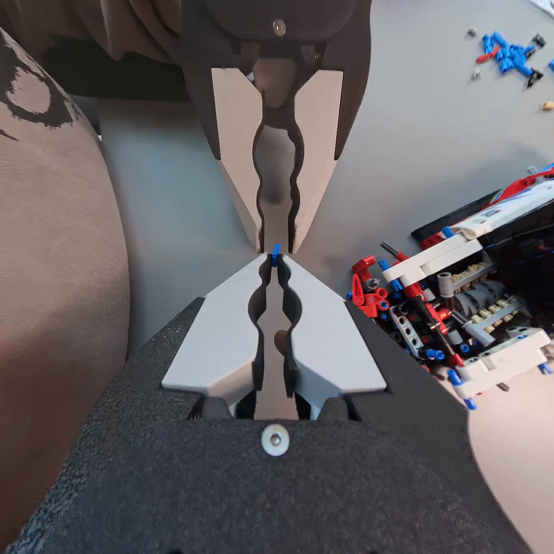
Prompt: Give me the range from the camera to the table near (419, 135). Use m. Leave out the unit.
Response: 0.230

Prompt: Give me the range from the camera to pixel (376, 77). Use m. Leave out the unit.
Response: 0.245

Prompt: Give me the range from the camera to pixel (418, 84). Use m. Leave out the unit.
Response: 0.246

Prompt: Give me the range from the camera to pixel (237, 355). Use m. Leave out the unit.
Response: 0.072

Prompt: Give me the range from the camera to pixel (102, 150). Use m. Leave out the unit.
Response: 0.200

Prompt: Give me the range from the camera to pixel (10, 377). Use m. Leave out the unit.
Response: 0.098

